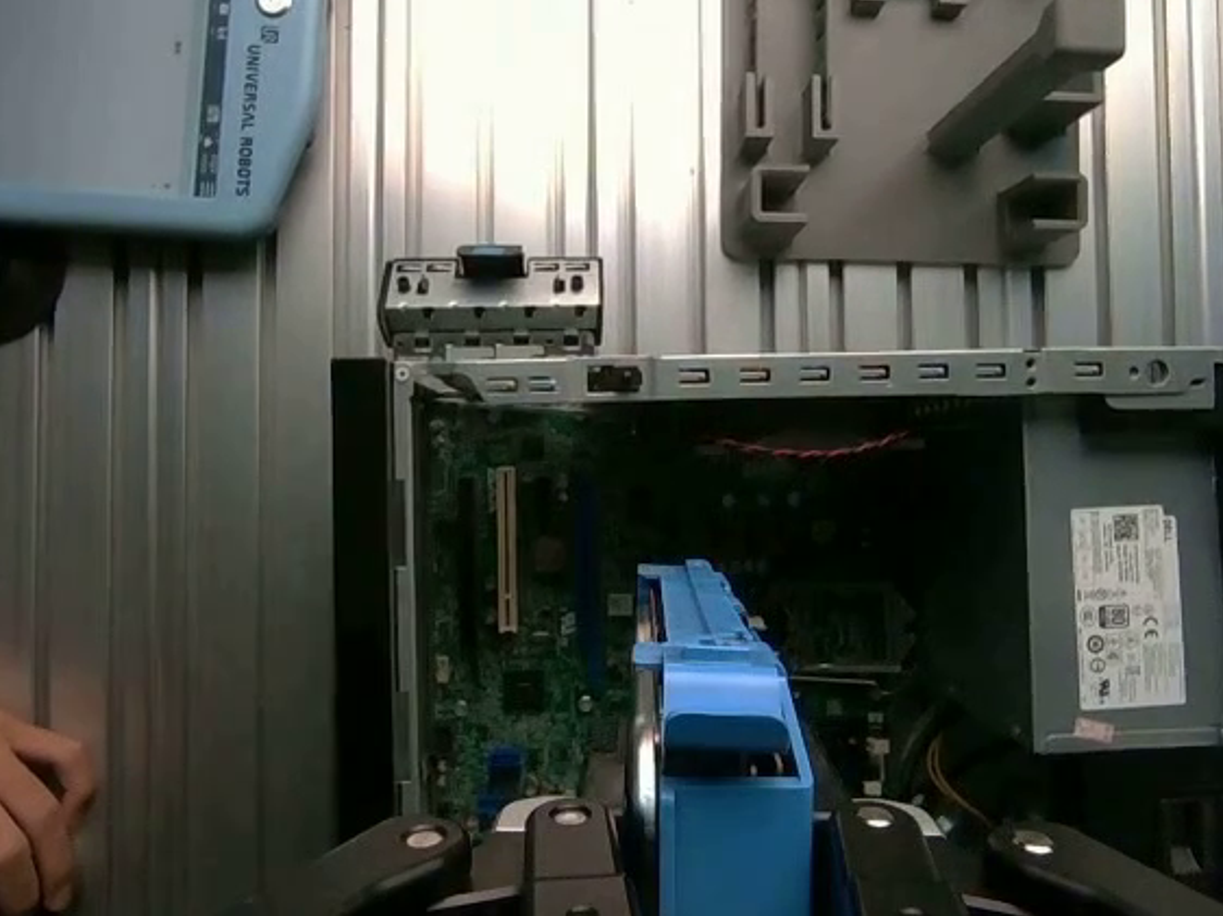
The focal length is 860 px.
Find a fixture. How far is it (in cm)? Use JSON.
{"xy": [919, 90], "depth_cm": 48.9}
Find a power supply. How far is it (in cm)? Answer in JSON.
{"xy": [1126, 612], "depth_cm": 33.0}
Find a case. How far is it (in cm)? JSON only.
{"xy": [812, 375], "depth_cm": 31.3}
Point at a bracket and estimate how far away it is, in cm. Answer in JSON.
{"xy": [488, 296], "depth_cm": 34.8}
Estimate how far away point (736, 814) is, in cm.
11.3
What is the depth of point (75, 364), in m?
0.467
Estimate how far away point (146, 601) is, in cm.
46.5
